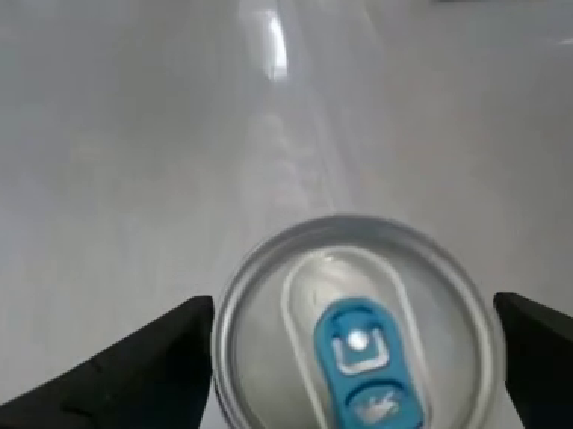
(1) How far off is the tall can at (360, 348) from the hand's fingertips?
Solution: 1.6 centimetres
